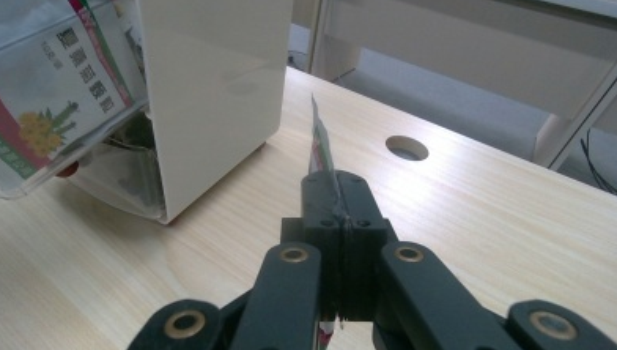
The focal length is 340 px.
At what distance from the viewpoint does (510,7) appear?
1.207m

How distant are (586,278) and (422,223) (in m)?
0.133

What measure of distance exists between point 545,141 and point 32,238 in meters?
1.855

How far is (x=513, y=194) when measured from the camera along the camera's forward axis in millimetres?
353

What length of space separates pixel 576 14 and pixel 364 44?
0.740 m

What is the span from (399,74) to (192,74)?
2161 millimetres

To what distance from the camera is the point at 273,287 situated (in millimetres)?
61

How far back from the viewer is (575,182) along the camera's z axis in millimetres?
389

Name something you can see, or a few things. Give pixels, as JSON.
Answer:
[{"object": "thin packet", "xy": [318, 145]}]

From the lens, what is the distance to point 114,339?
0.625 ft

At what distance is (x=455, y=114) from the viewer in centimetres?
186.9

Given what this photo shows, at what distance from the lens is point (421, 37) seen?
1393mm

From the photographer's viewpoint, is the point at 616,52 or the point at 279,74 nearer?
the point at 279,74

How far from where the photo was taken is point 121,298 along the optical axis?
20.9 centimetres

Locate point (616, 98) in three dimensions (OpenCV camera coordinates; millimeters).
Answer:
(1082, -269, 1228)

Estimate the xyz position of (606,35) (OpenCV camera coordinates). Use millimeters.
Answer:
(971, -454, 1139)

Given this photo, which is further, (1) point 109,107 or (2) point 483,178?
(2) point 483,178

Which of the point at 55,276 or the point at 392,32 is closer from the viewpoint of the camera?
the point at 55,276
